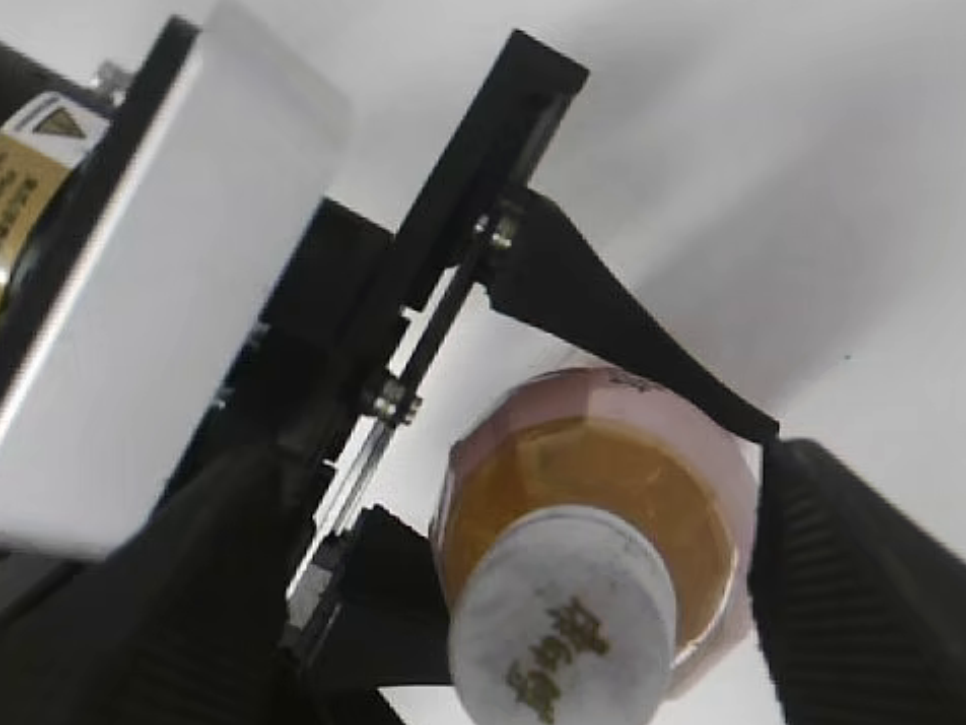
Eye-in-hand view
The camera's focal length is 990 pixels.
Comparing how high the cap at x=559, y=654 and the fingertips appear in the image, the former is lower.
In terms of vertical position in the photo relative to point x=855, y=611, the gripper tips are further up.
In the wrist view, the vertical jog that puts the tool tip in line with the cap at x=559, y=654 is 20 mm down.
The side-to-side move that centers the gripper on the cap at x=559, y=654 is 5 mm right.
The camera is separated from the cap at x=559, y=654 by 128 mm.
